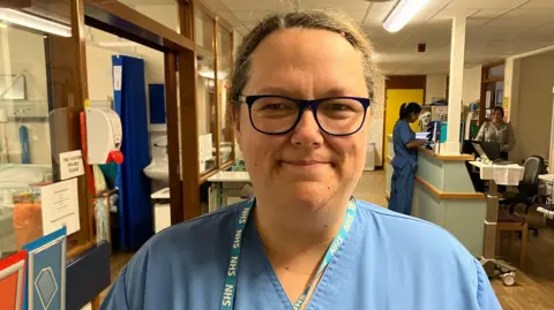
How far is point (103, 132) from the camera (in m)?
1.517
